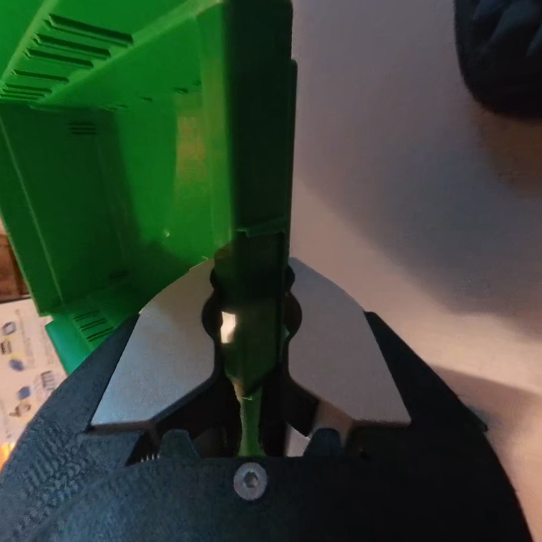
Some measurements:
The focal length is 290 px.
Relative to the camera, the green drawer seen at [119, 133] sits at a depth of 0.25 meters.
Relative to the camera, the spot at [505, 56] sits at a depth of 0.13 meters.
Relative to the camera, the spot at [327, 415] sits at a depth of 0.06 meters.
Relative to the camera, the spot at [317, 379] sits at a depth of 0.07 meters.
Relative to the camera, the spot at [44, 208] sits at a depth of 0.28 meters.
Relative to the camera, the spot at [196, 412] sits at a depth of 0.07 meters.
